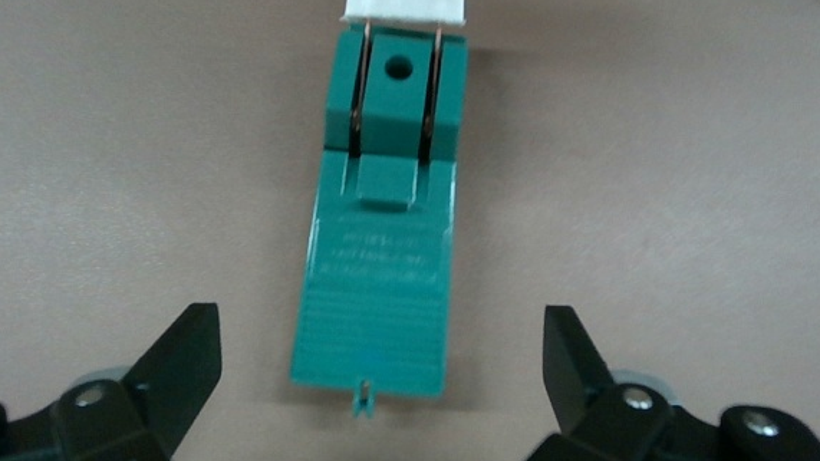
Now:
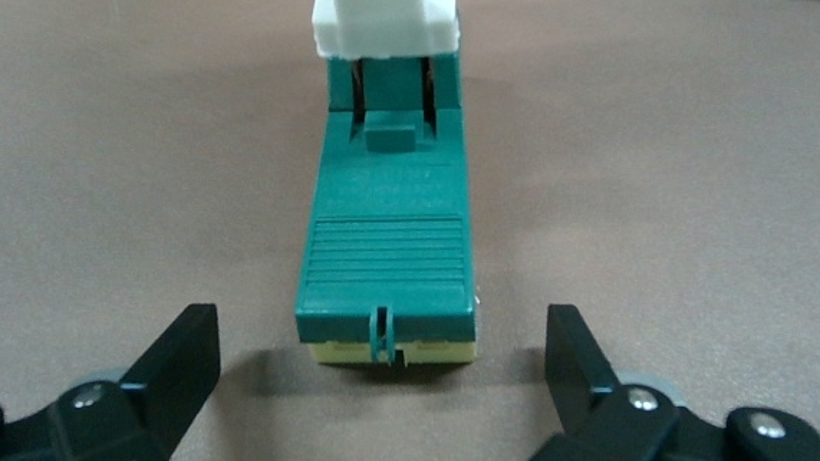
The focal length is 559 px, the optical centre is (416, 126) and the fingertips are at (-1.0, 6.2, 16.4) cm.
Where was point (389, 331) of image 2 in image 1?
[370, 402]
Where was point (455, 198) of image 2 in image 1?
[438, 273]
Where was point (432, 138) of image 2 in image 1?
[424, 195]
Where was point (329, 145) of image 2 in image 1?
[324, 193]
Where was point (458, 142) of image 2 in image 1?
[447, 208]
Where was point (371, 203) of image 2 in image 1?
[359, 270]
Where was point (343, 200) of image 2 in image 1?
[334, 264]
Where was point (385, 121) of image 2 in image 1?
[380, 172]
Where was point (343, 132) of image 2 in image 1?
[338, 175]
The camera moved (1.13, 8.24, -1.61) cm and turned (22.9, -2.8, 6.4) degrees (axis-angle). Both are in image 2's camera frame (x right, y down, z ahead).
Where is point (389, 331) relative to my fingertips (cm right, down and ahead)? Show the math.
Same point in image 1: (370, 402)
Lens distortion: small
Without the rotation = (370, 402) rotated by (-22.9, 2.8, -6.4) degrees = (444, 775)
Disparity in y = 775 − 331 = 444 px
Pixels from centre = 775 − 126 = 649 px
Depth = (focal length × move down − pixels from centre × move ahead) ÷ disparity = (559 × 8.24 − 649 × (-1.61)) ÷ 444 = (4606.16 − (-1044.89)) ÷ 444 = 5651.05 ÷ 444 = 12.7 cm
Right of the camera = (x − centre x) × depth ÷ focal length = (389 − 416) × 12.7 ÷ 559 = -0.6 cm
Down from the camera = (y − centre y) × depth ÷ focal length = (331 − 126) × 12.7 ÷ 559 = 4.7 cm
From the fingertips = (right, down, depth) − fingertips = (-0.6, 4.7, 12.7) − (-1.0, 6.2, 16.4) = (0.4, -1.5, -3.7) cm
Between the fingers? no
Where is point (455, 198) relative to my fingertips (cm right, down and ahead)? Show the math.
Same point in image 1: (438, 273)
Lens distortion: small
Without the rotation = (438, 273) rotated by (-22.9, 2.8, -6.4) degrees = (508, 552)
Disparity in y = 552 − 198 = 354 px
Pixels from centre = 552 − 126 = 426 px
Depth = (focal length × move down − pixels from centre × move ahead) ÷ disparity = (559 × 8.24 − 426 × (-1.61)) ÷ 354 = (4606.16 − (-685.86)) ÷ 354 = 5292.02 ÷ 354 = 14.9 cm
Right of the camera = (x − centre x) × depth ÷ focal length = (455 − 416) × 14.9 ÷ 559 = 1.0 cm
Down from the camera = (y − centre y) × depth ÷ focal length = (198 − 126) × 14.9 ÷ 559 = 1.9 cm
From the fingertips = (right, down, depth) − fingertips = (1.0, 1.9, 14.9) − (-1.0, 6.2, 16.4) = (2.0, -4.3, -1.5) cm
Between the fingers? no
